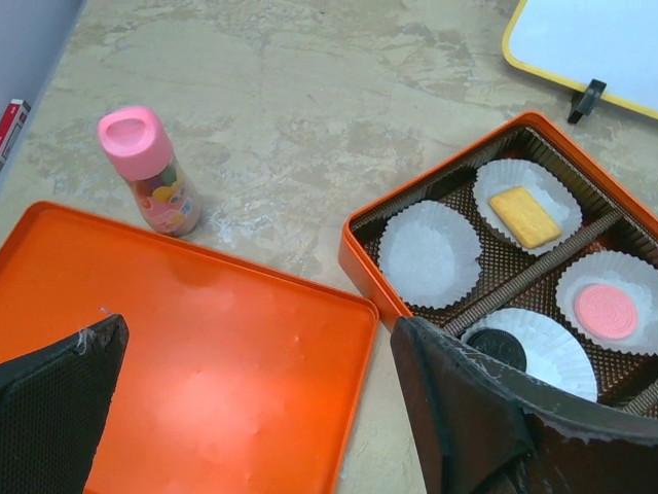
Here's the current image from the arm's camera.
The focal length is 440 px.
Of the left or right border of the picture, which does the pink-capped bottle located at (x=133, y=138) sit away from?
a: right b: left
a
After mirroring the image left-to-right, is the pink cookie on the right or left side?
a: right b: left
b
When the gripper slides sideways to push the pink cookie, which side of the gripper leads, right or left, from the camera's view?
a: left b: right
b
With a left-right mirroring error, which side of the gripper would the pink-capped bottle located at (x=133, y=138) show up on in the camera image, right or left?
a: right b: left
a
